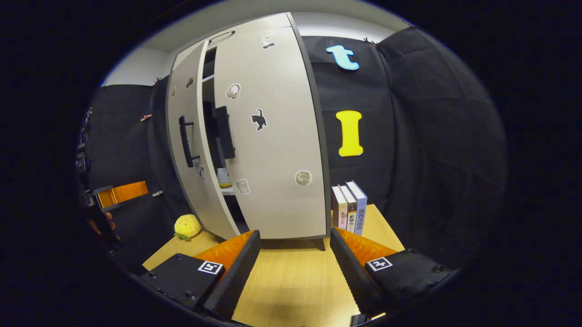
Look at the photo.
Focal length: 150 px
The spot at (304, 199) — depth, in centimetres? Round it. It's 39 cm away.
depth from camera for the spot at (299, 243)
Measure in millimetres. Somewhere near 555 mm.
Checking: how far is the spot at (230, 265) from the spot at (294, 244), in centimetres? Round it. About 57 cm apart.
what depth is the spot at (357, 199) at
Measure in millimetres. 427 mm.
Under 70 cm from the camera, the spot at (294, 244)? yes
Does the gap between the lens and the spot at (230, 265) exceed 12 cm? no
